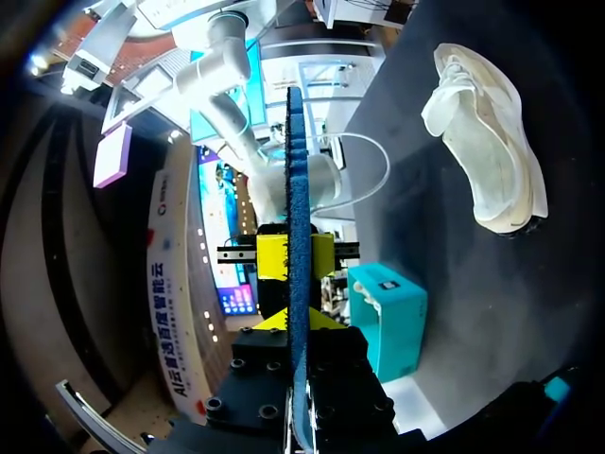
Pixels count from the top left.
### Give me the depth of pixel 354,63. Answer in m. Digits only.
1.87

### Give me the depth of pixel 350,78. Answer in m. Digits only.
2.23

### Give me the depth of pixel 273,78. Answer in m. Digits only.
2.70

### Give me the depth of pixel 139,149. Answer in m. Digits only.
3.94

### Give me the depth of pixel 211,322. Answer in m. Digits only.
6.04

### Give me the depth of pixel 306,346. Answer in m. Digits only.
0.07

